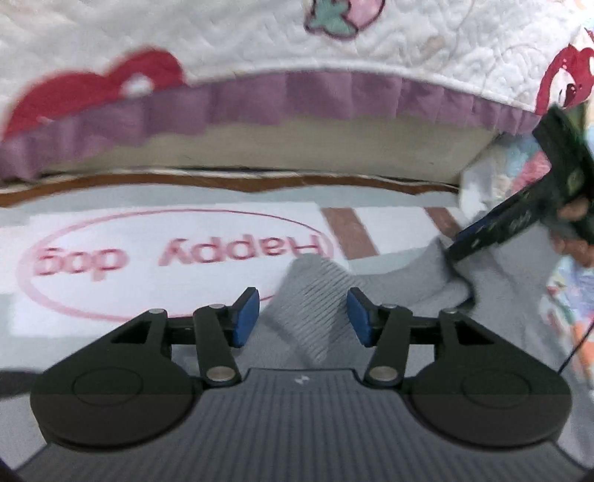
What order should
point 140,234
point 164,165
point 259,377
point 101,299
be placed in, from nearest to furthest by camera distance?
point 259,377 < point 101,299 < point 140,234 < point 164,165

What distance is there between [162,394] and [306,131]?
0.831 feet

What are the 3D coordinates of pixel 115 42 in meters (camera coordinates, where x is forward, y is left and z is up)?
(0.133, 0.134, 0.140)

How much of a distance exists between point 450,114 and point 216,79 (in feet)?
0.817

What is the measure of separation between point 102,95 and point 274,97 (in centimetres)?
14.6

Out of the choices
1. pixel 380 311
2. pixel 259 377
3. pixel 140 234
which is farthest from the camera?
pixel 140 234

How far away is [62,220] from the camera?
0.557 feet

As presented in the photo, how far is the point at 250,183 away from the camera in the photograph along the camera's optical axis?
275 millimetres

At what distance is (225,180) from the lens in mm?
264

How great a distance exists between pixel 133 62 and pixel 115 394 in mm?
212

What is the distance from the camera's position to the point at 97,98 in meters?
0.159

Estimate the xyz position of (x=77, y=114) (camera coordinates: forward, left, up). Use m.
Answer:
(0.159, 0.182, 0.099)

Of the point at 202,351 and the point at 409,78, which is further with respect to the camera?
the point at 409,78

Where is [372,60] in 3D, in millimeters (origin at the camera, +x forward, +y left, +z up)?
(209, -64, 154)

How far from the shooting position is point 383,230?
1.009ft

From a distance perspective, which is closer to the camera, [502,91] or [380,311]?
[380,311]

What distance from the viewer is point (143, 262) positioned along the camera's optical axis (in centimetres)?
18.2

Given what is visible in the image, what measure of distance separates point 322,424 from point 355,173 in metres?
0.335

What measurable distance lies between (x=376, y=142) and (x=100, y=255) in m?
0.297

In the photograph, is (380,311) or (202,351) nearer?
(202,351)

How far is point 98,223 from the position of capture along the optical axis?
0.183 metres

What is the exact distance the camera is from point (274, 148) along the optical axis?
27.0 centimetres

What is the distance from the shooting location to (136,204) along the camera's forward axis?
0.209m
